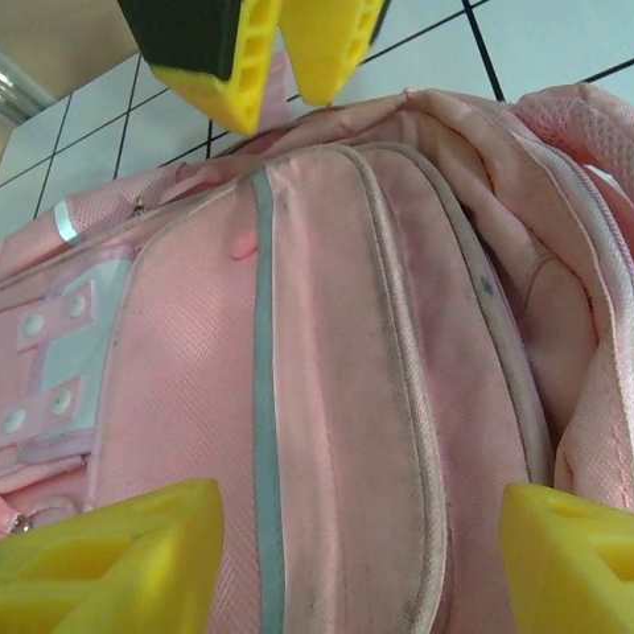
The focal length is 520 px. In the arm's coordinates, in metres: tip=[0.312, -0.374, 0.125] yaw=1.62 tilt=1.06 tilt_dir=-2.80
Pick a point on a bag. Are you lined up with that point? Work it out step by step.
Bag: at (424, 300)
Going straight down, the gripper lands at: (449, 542)
Offset right in the picture ≈ -0.002 m
Offset up in the picture ≈ 0.075 m
Picture right, in the arm's axes = (cos(yaw), sin(yaw)) = (cos(1.62), sin(1.62)) = (-0.049, 0.999)
Picture up, in the arm's axes = (-sin(yaw), cos(yaw)) = (-0.999, -0.049)
Move = offset right * picture right + offset up * picture up = -0.002 * (-0.049, 0.999) + 0.075 * (-0.999, -0.049) = (-0.075, -0.006) m
New position = tip + move = (0.312, -0.374) + (-0.075, -0.006) = (0.237, -0.380) m
Length of the move = sqrt((-0.075)^2 + (-0.006)^2) = 0.075 m
Lined up (within 0.02 m)? 0.075 >= 0.02, so no
